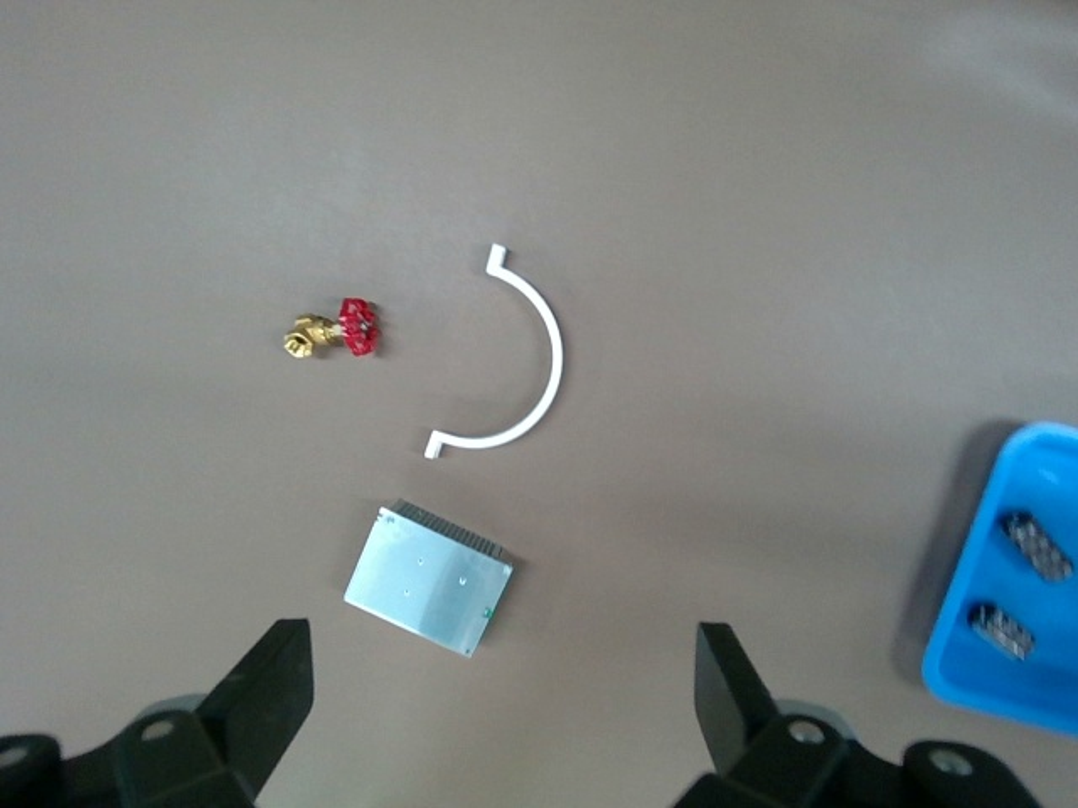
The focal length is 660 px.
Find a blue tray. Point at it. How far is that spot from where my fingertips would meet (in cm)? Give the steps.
Where the fingertips would meet: pixel (503, 658), depth ~ 16.4 cm
Blue tray: pixel (967, 672), depth ~ 60.0 cm
Ahead = object depth - fingertip depth = 60.0 - 16.4 = 43.6 cm
Right of the fingertips ~ 40.3 cm
Down from the fingertips ~ 18.0 cm
Distance = sqrt(ahead**2 + right**2 + down**2) = sqrt(43.6**2 + 40.3**2 + 18.0**2) = 62.0 cm
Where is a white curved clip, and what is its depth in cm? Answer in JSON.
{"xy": [496, 265], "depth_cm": 56.2}
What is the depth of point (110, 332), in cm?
61.3
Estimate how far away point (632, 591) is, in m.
0.62
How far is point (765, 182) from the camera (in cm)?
55.8
